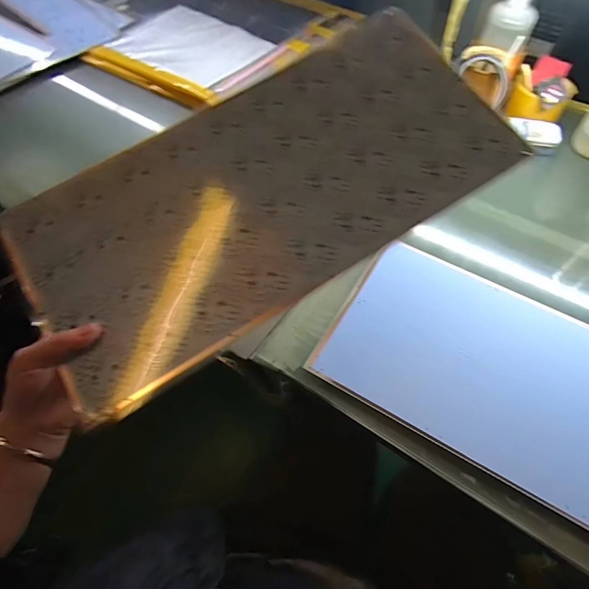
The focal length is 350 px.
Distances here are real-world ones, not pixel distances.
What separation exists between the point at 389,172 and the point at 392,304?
0.19 meters

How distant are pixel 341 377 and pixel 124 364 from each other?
0.770 ft

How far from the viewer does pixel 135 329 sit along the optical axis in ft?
1.07

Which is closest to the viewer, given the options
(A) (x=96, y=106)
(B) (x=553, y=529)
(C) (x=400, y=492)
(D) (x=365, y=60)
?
(B) (x=553, y=529)

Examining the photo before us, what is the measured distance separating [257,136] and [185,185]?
8.9 cm

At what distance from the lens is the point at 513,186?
694 millimetres

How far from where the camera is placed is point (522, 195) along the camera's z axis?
2.304 feet

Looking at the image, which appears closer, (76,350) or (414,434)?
(76,350)

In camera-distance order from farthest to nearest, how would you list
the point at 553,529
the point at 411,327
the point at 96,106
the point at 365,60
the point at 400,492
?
the point at 96,106 > the point at 400,492 > the point at 411,327 > the point at 365,60 > the point at 553,529

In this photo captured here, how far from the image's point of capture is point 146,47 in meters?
0.80

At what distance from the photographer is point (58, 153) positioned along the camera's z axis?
90.6cm

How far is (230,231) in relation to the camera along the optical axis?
344 millimetres

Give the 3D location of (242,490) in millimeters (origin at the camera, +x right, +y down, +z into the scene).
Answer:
(-84, 329, 578)

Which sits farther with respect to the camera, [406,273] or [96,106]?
[96,106]

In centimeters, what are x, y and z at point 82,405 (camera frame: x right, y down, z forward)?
(-17.8, 9.6, 31.1)

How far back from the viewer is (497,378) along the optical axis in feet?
1.36

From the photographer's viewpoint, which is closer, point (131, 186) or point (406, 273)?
point (131, 186)

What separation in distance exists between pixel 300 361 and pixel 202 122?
0.948 ft

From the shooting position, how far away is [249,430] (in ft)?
1.98

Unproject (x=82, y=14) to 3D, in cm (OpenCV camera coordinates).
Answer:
(-50.7, -67.6, 94.8)

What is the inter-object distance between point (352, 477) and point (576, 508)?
0.33m

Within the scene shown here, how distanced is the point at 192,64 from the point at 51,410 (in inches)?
27.46

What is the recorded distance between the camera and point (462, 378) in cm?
41.7
